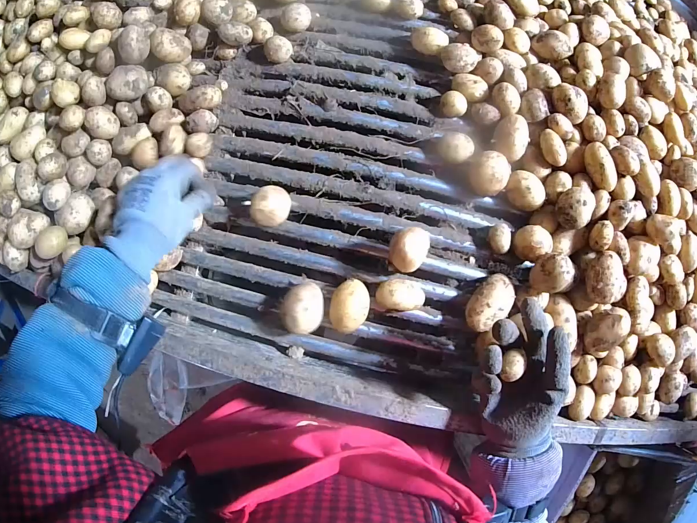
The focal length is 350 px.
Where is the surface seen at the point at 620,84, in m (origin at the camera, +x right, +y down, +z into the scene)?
(0.362, -0.224, 0.310)

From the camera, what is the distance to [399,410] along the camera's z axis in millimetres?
343

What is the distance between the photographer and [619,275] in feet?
1.068

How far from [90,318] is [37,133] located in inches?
12.12

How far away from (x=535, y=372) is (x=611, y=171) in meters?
0.251

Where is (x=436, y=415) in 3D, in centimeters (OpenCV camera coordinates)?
(9.7, 16.1, 34.2)

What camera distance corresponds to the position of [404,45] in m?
0.427

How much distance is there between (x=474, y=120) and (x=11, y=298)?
230.8cm

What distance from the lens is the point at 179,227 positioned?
34.0 cm

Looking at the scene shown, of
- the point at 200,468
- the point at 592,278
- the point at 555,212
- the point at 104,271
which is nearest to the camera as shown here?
the point at 200,468

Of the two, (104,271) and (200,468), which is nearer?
(200,468)

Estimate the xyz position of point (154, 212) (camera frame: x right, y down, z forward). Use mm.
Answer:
(-188, -49, 305)

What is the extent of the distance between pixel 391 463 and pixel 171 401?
78.2 cm

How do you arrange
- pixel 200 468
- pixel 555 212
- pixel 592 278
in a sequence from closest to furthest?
1. pixel 200 468
2. pixel 592 278
3. pixel 555 212

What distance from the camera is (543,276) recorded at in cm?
34.7

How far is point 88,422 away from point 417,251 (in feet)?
1.208

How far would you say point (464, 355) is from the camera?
1.290ft

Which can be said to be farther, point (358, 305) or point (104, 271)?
point (358, 305)

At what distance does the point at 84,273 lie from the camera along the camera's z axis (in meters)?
0.253

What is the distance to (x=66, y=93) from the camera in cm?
30.6

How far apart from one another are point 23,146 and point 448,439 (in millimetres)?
830

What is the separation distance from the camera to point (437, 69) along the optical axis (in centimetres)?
43.9

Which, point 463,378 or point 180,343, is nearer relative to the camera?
point 180,343
